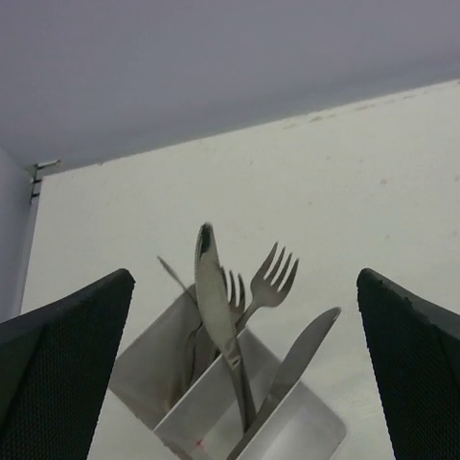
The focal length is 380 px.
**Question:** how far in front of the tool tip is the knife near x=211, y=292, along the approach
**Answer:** 50 mm

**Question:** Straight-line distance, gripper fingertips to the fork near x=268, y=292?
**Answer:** 114 mm

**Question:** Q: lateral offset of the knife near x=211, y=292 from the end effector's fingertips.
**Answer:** 23 mm left

